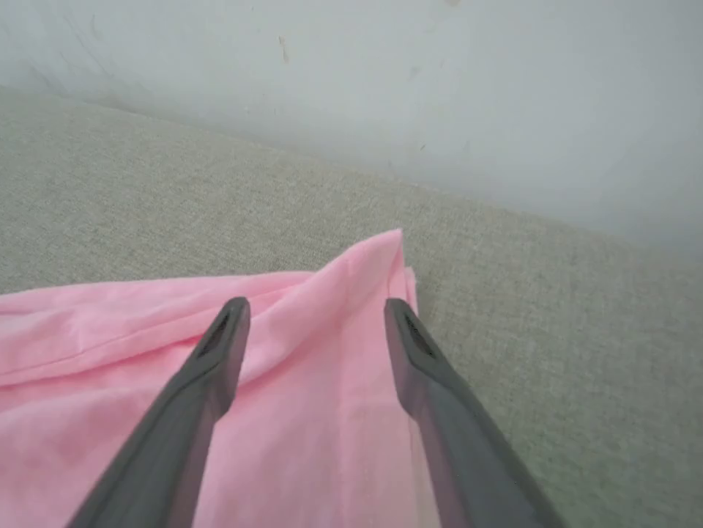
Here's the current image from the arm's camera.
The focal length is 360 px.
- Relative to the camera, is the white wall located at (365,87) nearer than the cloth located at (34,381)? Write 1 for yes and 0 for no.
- 0
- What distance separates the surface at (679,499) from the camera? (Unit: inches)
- 4.3 in or so.
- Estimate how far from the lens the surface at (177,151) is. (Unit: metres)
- The camera is 0.215 m from the surface at (177,151).
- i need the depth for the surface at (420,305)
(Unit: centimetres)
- Around 14.7 cm.
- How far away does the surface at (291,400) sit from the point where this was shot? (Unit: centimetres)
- 11.9 cm, roughly.
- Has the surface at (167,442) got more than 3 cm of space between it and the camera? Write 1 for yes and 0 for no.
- 1
